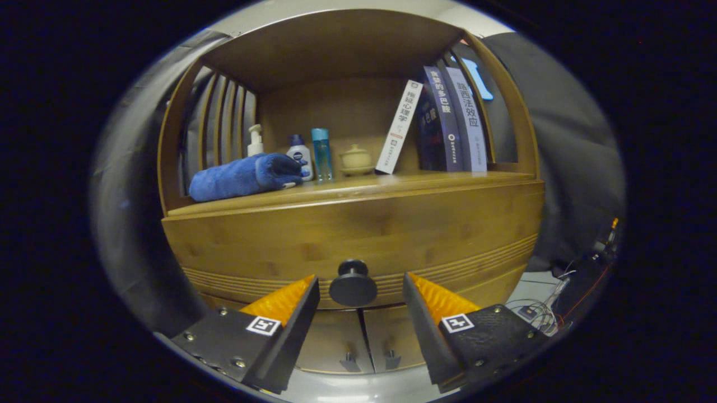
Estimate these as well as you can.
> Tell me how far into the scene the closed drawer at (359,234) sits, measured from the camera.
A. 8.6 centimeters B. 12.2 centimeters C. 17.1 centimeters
C.
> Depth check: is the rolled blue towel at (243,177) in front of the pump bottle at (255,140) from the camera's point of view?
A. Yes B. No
A.
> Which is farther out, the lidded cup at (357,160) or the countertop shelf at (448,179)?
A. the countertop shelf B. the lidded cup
B.
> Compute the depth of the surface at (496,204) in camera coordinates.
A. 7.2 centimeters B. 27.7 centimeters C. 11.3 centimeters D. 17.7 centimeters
D.
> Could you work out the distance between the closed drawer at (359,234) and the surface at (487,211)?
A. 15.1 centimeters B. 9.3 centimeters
A.
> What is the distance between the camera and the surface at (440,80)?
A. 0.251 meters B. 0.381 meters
A.
